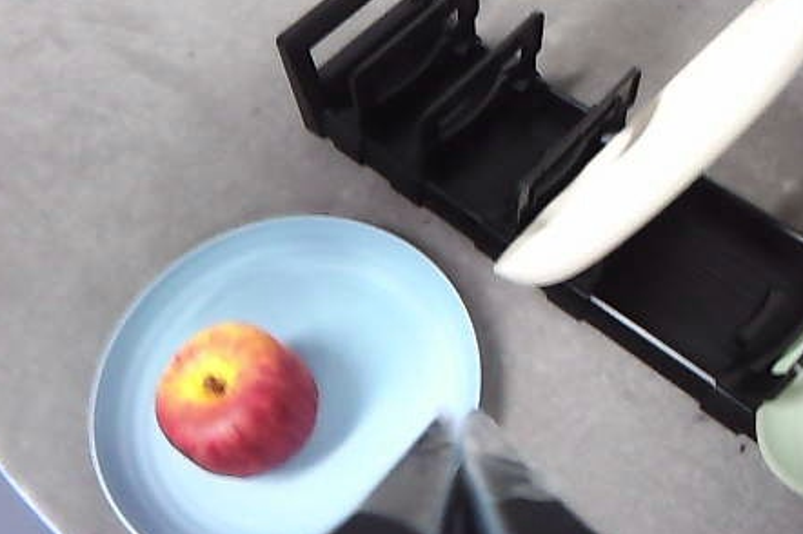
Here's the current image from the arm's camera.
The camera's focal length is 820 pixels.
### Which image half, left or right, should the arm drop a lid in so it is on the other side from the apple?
right

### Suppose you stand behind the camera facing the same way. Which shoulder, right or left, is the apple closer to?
left

